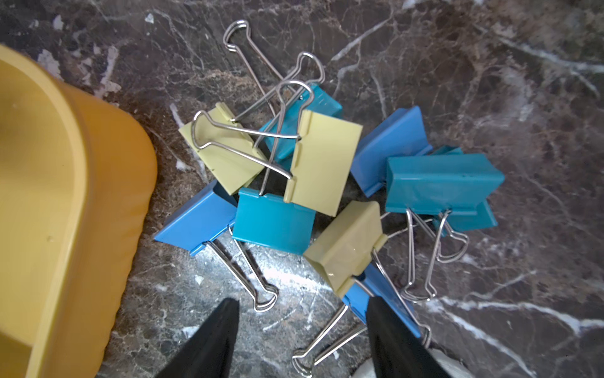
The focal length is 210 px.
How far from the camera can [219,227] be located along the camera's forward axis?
155 mm

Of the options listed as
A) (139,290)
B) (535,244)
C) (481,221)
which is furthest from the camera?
(139,290)

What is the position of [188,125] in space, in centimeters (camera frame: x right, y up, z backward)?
(-7.0, 3.7, -13.3)

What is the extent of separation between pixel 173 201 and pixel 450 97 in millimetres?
212

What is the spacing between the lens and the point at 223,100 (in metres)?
0.15

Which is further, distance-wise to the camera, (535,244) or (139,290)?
(139,290)

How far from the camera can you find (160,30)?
0.498ft

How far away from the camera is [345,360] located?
0.17m

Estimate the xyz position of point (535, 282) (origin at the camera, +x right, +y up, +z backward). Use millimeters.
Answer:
(169, -62, -152)

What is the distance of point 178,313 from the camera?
172 mm

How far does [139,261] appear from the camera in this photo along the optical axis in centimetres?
17.0

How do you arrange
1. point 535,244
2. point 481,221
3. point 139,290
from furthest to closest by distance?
point 139,290 > point 535,244 > point 481,221

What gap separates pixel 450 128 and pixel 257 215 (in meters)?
0.14

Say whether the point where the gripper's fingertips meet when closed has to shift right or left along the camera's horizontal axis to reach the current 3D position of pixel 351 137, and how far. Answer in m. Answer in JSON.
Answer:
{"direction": "right", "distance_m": 0.028}

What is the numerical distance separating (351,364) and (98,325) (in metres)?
0.19

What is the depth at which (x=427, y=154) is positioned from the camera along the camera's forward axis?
5.80 inches

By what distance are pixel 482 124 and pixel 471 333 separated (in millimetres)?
143

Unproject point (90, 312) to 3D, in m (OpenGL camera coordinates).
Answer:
(-0.130, -0.071, -0.131)

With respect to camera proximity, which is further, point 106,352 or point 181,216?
point 106,352

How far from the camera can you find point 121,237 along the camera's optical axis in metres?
0.14

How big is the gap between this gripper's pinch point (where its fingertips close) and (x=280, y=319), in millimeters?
85

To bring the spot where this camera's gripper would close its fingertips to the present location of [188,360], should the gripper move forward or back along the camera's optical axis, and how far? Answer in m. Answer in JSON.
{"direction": "back", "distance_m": 0.034}

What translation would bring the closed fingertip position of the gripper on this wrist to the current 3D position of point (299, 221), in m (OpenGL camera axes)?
(-0.001, 0.031, -0.040)

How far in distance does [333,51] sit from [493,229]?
0.533 feet

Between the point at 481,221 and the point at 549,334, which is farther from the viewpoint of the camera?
the point at 549,334

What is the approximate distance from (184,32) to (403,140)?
16.6 centimetres

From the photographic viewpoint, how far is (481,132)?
0.475 feet
